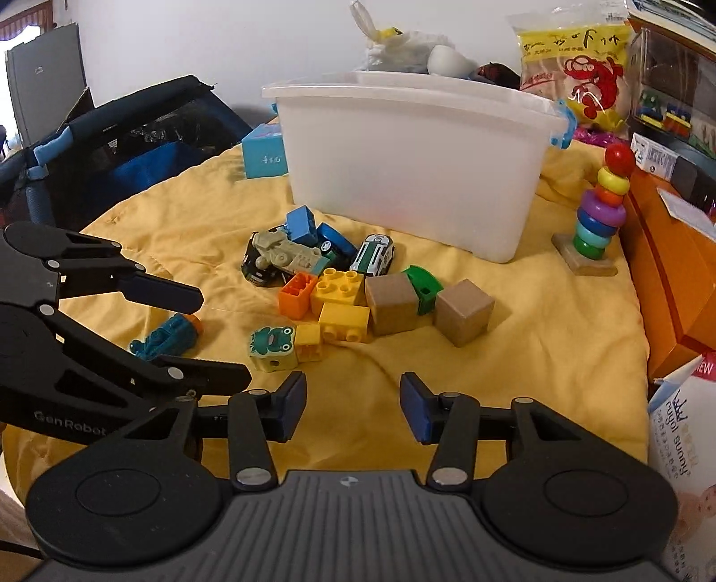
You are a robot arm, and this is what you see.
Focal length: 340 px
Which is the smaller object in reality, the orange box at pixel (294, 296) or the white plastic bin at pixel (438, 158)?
The orange box.
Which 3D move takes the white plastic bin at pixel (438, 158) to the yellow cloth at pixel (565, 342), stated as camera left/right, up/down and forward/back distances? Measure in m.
Right by 0.086 meters, down by 0.144 meters and back by 0.037 meters.
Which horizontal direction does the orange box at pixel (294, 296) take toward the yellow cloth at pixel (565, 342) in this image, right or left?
Right.
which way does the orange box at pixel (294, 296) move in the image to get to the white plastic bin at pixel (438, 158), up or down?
Up.
